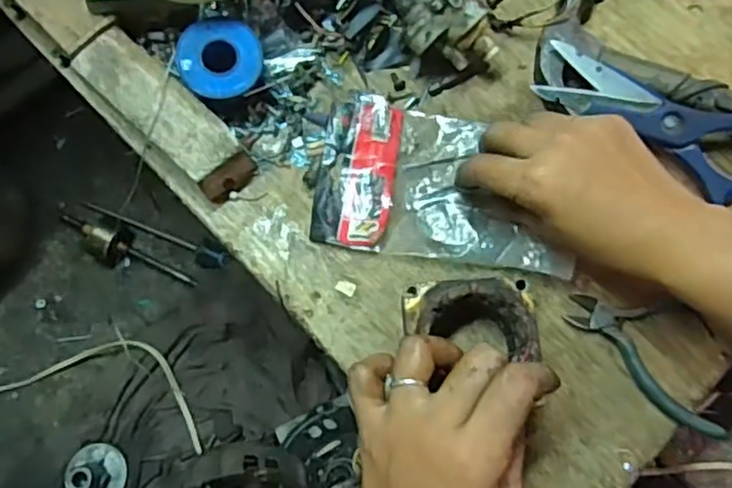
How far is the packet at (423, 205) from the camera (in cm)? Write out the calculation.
Edge pixels: (310, 224), (575, 263)
Actual size ≈ 17.4 cm
Apparent size = √((575 - 310)² + (263 - 224)²) = 268 px
Focal length ≈ 670 px
Depth = focal length × actual size / apparent size = 670 × 17.4 / 268 = 43.5 cm
